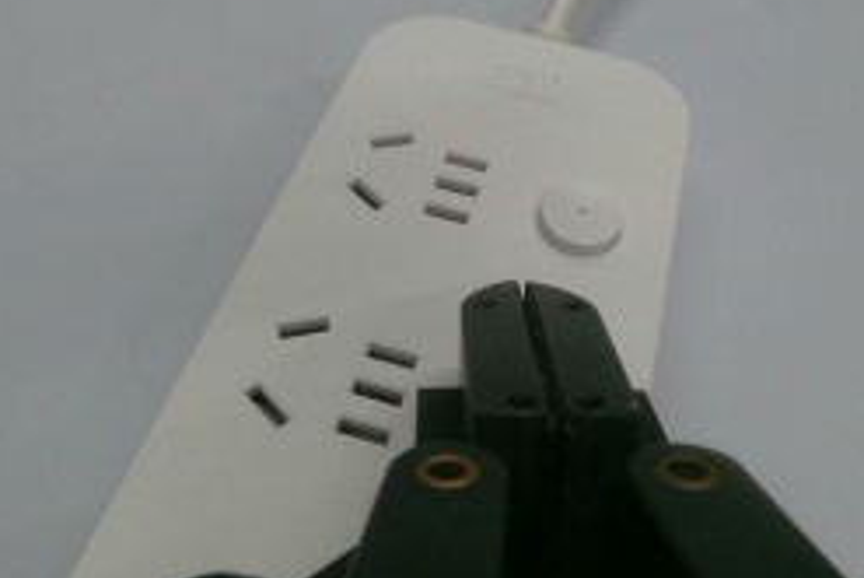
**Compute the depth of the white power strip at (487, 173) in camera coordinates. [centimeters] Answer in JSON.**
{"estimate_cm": 13.7}

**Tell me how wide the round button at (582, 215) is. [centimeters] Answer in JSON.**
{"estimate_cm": 1.4}

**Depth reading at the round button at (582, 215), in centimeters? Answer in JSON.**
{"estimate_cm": 13.1}

